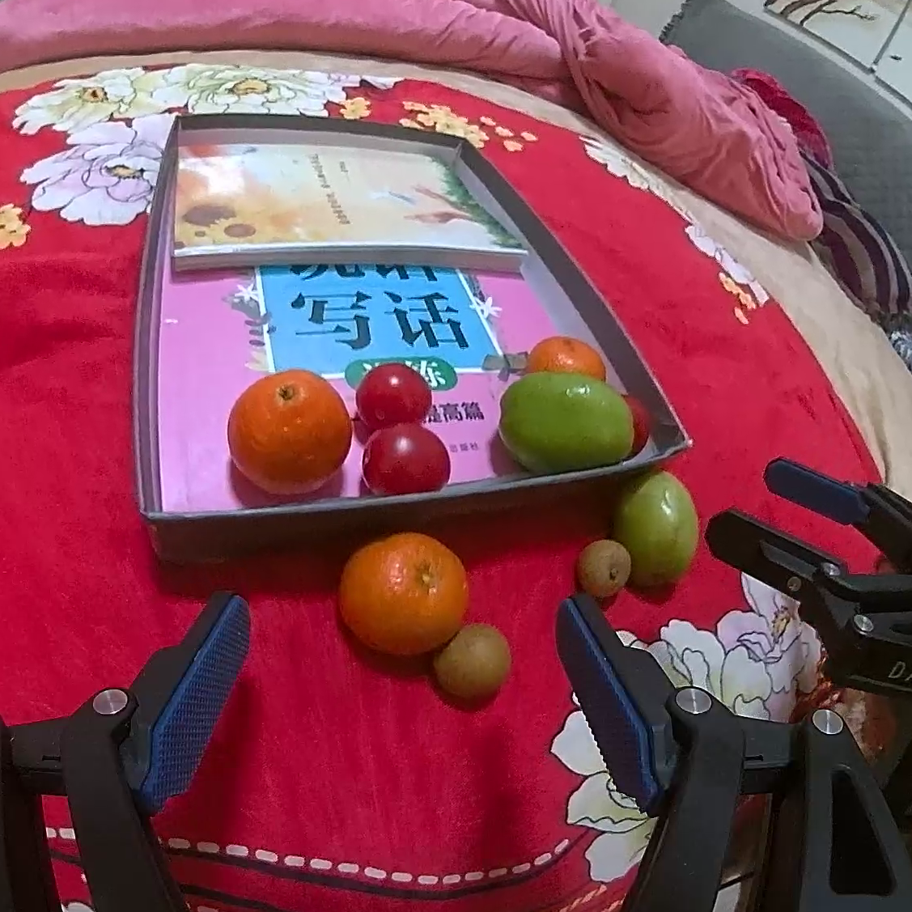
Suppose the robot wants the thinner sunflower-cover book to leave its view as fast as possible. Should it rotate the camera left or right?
right
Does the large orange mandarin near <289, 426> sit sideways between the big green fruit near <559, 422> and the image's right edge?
no
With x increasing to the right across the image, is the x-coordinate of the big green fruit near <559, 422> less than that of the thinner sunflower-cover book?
no
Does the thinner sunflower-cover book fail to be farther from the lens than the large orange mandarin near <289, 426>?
no
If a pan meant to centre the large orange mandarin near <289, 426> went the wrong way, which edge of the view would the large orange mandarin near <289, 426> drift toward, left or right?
left
